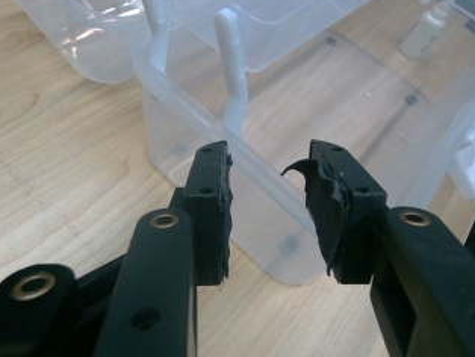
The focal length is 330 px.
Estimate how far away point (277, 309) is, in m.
0.228
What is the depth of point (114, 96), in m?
0.290
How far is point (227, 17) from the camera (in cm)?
13.9
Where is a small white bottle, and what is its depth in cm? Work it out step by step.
Pixel: (428, 27)
Endpoints: (417, 21), (436, 36)
Apparent span = sqrt((436 - 417)^2 + (36 - 21)^2) = 24 px
Actual span ≈ 2.9 cm
Distance = focal length * actual span / apparent span = 330 * 2.9 / 24 = 39.9 cm
